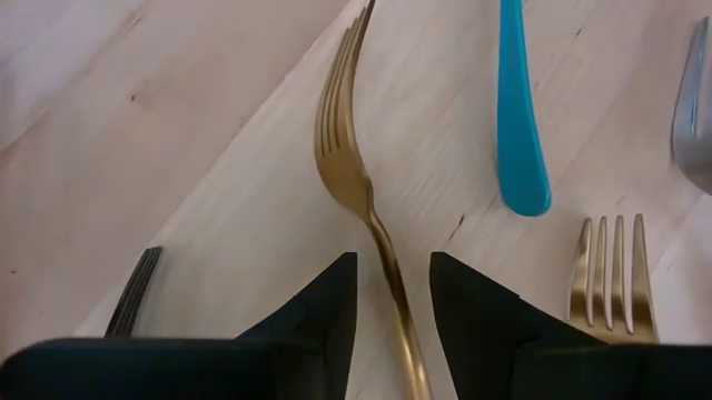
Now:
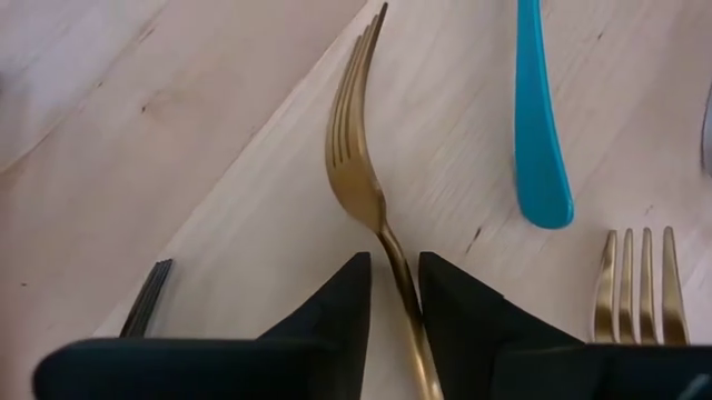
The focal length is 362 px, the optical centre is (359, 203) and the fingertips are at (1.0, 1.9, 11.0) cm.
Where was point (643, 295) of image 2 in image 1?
[615, 280]
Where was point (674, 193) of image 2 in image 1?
[646, 183]
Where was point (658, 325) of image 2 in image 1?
[627, 308]
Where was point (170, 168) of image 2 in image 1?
[160, 157]
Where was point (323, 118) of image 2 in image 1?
[311, 108]
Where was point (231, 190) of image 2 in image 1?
[221, 179]
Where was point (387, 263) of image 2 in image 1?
[375, 251]
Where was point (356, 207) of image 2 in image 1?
[345, 195]
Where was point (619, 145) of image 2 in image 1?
[595, 138]
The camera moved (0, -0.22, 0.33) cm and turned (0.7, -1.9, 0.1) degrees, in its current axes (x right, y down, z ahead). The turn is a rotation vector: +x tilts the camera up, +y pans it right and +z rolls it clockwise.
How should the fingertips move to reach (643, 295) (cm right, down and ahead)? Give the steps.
Same point in image 1: (615, 280)
Lens distortion: small
Without the rotation = (615, 280) rotated by (-0.7, 1.9, -0.1) degrees = (634, 286)
Shift in x = 634 - 643 = -9 px, too small to triangulate
Depth ≈ 10.7 cm
Right of the camera = (x - centre x) · depth / focal length = (643 - 359) · 10.7 / 362 = 8.4 cm
Down from the camera = (y - centre y) · depth / focal length = (295 - 203) · 10.7 / 362 = 2.7 cm
Offset = (right, down, depth) - fingertips = (8.4, 2.7, 10.7) - (1.0, 1.9, 11.0) = (7.4, 0.8, -0.3) cm
Between the fingers? no
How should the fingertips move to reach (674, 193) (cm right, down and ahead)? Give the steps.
Same point in image 1: (646, 183)
Lens distortion: small
Without the rotation = (646, 183) rotated by (-0.7, 1.9, -0.1) degrees = (666, 186)
Shift in x = 666 - 674 = -8 px, too small to triangulate
Depth ≈ 11.6 cm
Right of the camera ≈ 10.3 cm
Down from the camera ≈ -0.3 cm
Offset = (right, down, depth) - fingertips = (10.3, -0.3, 11.6) - (1.0, 1.9, 11.0) = (9.3, -2.2, 0.6) cm
Between the fingers? no
